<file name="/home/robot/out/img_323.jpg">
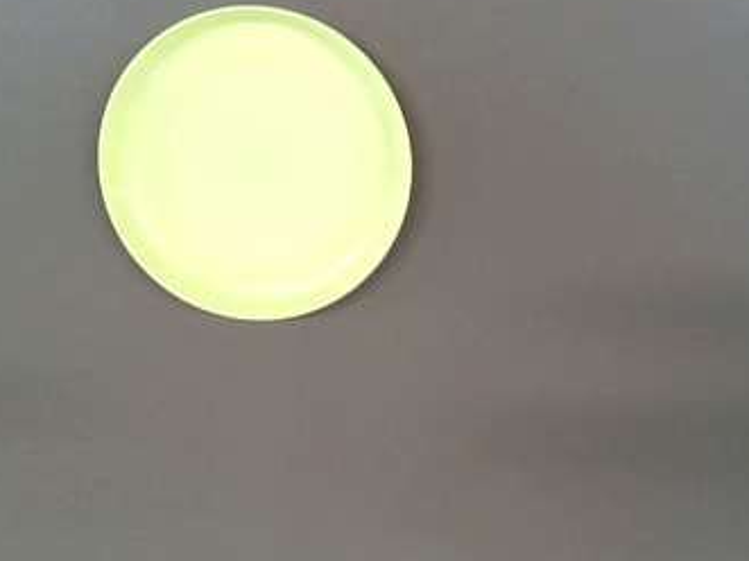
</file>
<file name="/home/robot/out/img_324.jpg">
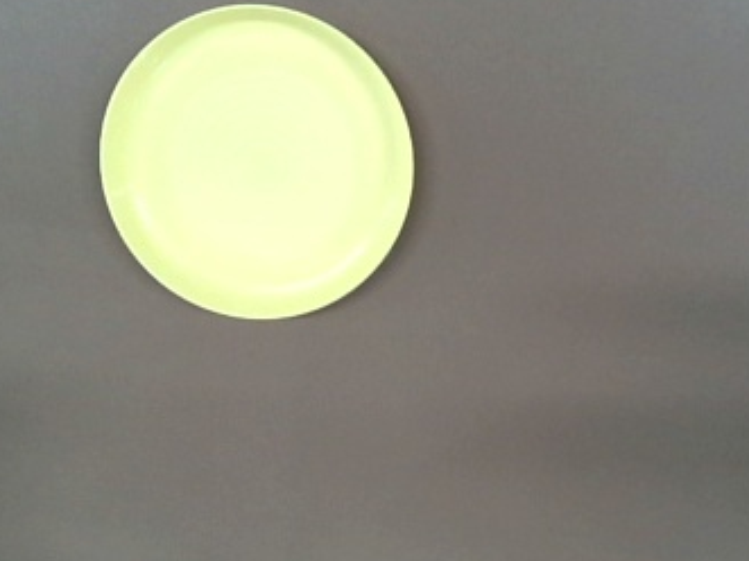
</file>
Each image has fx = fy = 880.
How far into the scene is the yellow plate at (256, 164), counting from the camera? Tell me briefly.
The yellow plate at (256, 164) lies at roughly 0.531 m from the camera.
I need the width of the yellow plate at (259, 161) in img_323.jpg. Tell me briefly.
The real-world width of the yellow plate at (259, 161) in img_323.jpg is close to 0.189 m.
